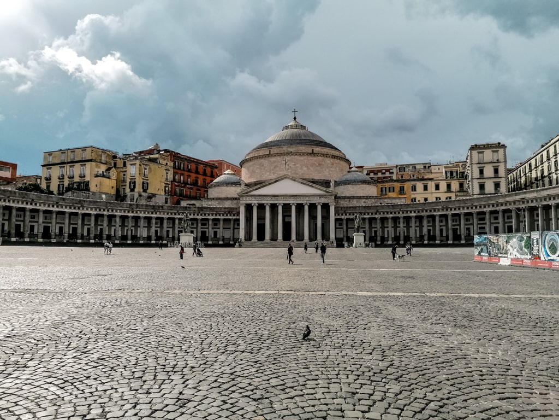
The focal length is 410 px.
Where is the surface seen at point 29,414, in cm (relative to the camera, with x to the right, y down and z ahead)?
(-229, 187, 377)

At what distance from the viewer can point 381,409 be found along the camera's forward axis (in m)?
3.91

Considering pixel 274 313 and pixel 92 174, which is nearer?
pixel 274 313

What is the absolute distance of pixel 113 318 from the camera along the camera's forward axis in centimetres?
789

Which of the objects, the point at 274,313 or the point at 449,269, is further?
the point at 449,269

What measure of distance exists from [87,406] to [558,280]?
17.2 metres

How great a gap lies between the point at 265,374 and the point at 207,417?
1.21m

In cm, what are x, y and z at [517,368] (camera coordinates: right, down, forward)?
(296, 197, 512)

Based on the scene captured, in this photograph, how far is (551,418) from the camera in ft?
12.4

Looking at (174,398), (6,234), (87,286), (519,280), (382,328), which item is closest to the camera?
(174,398)

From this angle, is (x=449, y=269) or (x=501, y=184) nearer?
(x=449, y=269)

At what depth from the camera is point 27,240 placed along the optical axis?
5334 cm

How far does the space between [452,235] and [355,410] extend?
62.5 meters

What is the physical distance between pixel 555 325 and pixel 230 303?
21.7 ft

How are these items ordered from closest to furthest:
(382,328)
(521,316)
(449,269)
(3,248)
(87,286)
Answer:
(382,328), (521,316), (87,286), (449,269), (3,248)

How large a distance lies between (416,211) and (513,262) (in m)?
40.8

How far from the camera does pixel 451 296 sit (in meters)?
11.0

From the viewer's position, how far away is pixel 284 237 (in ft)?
225

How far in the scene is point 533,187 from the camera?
70.3m

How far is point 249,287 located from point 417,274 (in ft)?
27.4

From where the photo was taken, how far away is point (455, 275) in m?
17.0

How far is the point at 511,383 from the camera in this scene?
463 cm

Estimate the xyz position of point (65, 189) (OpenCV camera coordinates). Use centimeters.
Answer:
(-3706, -355, 7138)
